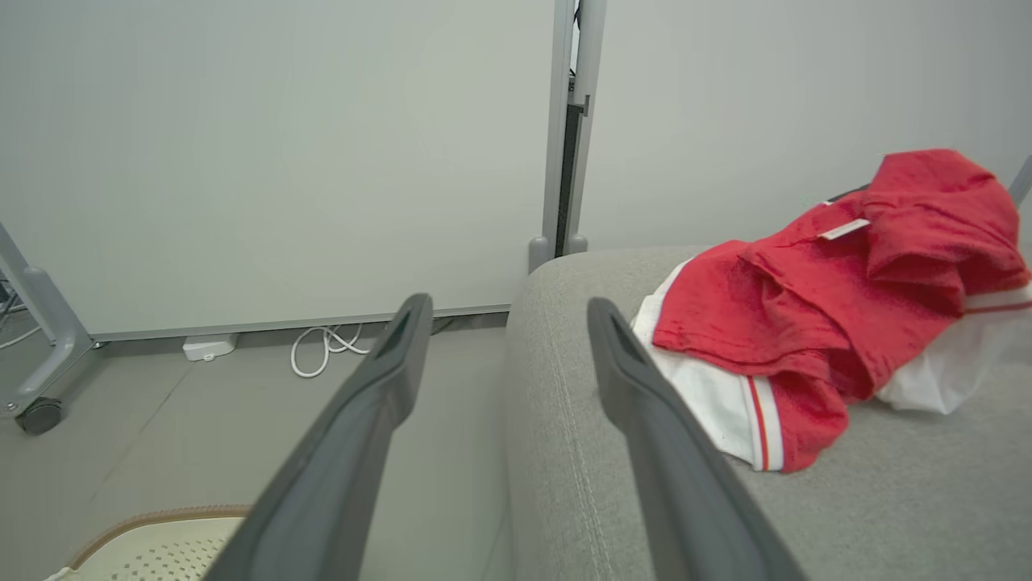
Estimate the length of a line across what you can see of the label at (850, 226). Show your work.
Real span ≈ 2.9 cm
Edges: (824, 238), (867, 220)
Span in the image = √((867 − 824)² + (238 − 220)²) = 47 px
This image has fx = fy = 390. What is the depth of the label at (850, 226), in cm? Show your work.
Distance from the camera = focal length × real span ÷ span in the image = 390 × 2.9 ÷ 47 = 24.1 cm
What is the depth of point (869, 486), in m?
0.230
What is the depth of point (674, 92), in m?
0.660
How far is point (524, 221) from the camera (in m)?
0.765
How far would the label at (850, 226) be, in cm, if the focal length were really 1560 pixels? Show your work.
Distance from the camera = focal length × real span ÷ span in the image = 1560 × 2.9 ÷ 47 = 96.3 cm
